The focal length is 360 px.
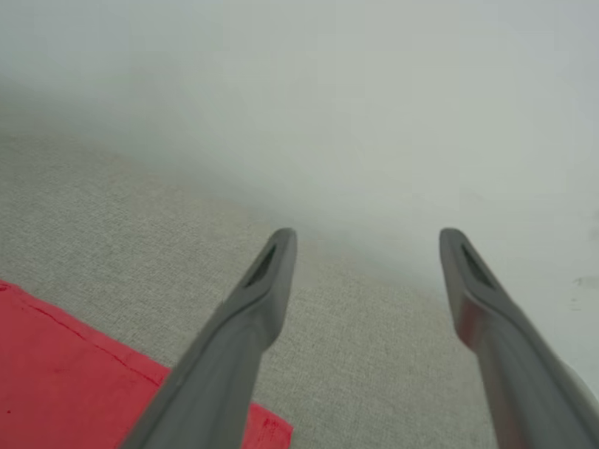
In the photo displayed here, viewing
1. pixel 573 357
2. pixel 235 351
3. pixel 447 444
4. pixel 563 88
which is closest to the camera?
pixel 235 351

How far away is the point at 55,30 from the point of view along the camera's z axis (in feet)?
1.97

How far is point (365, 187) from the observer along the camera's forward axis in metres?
0.52

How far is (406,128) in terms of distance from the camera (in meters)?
0.45

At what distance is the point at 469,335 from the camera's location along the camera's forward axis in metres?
0.08

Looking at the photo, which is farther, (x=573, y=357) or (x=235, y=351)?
(x=573, y=357)

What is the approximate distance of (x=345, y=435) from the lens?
0.776ft

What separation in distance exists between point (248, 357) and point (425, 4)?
17.01 inches

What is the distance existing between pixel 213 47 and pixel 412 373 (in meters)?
0.47

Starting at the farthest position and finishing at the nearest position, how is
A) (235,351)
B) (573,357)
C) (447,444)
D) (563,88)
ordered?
(573,357) > (563,88) > (447,444) > (235,351)

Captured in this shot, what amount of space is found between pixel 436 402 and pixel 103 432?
0.723 ft

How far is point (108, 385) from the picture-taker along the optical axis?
0.23 meters

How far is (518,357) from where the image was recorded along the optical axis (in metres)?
0.06

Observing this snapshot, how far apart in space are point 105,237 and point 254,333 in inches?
10.87

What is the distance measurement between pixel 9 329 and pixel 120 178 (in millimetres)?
186

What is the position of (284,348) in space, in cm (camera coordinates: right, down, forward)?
(-1.0, 9.1, 27.6)

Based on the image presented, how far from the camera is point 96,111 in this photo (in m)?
0.65

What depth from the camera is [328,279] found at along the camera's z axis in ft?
1.15

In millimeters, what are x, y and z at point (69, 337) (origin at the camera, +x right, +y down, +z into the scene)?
(-139, 69, 244)

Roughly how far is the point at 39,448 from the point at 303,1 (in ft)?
1.53

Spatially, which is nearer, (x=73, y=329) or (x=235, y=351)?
(x=235, y=351)

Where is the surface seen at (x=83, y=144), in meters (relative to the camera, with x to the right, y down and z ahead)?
(-0.229, -0.087, 0.425)

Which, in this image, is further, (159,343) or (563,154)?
(563,154)
